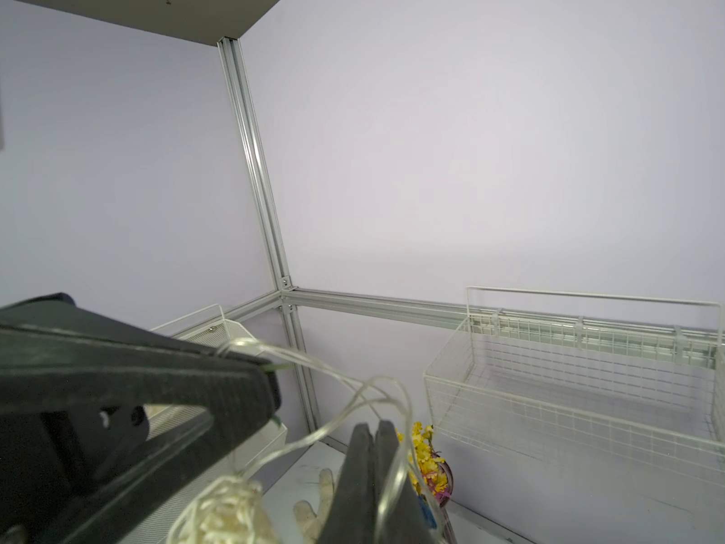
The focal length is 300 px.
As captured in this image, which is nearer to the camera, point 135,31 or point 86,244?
point 86,244

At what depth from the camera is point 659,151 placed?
0.304m

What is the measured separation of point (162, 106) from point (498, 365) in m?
0.751

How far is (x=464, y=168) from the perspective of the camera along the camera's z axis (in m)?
0.434

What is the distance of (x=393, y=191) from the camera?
522 millimetres

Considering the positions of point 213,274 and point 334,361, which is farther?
point 334,361

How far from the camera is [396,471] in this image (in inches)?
2.89

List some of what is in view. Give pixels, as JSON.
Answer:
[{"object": "wire basket", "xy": [600, 400]}]

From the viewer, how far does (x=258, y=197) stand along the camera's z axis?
73.2cm

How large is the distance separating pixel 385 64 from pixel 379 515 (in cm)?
53.4

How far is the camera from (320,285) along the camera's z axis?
71.7cm

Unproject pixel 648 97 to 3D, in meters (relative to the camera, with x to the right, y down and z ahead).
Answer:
(0.292, -0.166, 0.298)

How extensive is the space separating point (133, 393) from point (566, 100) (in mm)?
445

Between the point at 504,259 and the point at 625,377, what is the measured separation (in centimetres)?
20.1

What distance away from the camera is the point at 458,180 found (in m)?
0.445

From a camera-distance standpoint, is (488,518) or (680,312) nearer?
(680,312)

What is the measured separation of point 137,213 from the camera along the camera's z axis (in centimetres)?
56.4

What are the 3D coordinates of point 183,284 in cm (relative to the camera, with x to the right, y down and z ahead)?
(-35.9, 2.2, 62.3)
